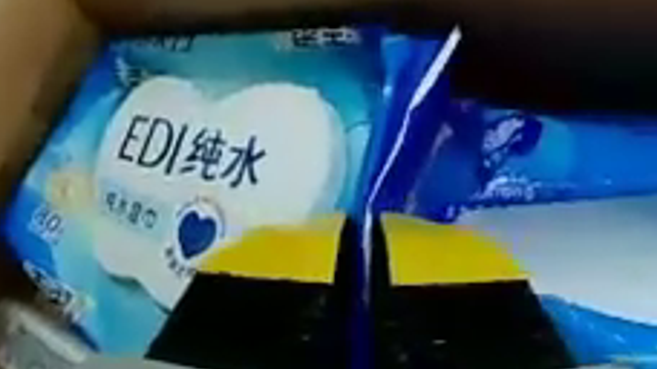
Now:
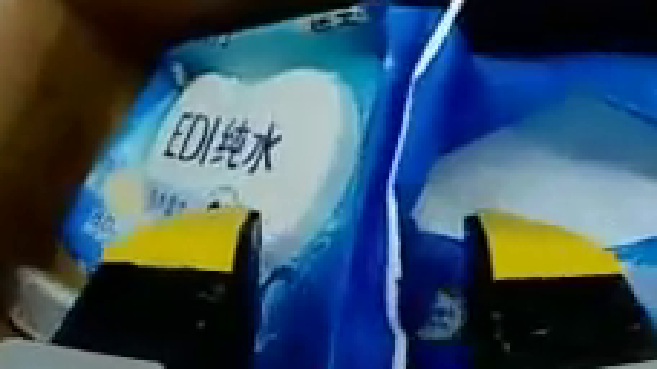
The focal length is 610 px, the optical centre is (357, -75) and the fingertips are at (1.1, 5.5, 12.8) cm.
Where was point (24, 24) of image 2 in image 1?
[28, 16]
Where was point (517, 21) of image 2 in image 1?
[582, 70]
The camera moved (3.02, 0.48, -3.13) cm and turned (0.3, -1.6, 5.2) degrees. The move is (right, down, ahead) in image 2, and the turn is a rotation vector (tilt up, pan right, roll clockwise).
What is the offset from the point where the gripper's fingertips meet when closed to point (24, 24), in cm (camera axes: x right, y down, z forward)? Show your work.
In image 1: (28, 16)
Lens distortion: too large to triangulate
Depth ~ 23.6 cm
Right of the camera ~ -14.6 cm
Down from the camera ~ 4.3 cm
From the fingertips = (right, down, depth) - fingertips = (-14.6, 4.3, 23.6) - (1.1, 5.5, 12.8) = (-15.7, -1.2, 10.8) cm
Between the fingers? no
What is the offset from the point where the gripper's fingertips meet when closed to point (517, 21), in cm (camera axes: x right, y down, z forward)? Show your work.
In image 1: (582, 70)
Lens distortion: too large to triangulate
Depth ~ 16.3 cm
Right of the camera = (x - centre x) * depth / focal length = (517 - 357) * 16.3 / 610 = 4.3 cm
Down from the camera = (y - centre y) * depth / focal length = (21 - (-75)) * 16.3 / 610 = 2.6 cm
From the fingertips = (right, down, depth) - fingertips = (4.3, 2.6, 16.3) - (1.1, 5.5, 12.8) = (3.2, -2.9, 3.5) cm
Between the fingers? no
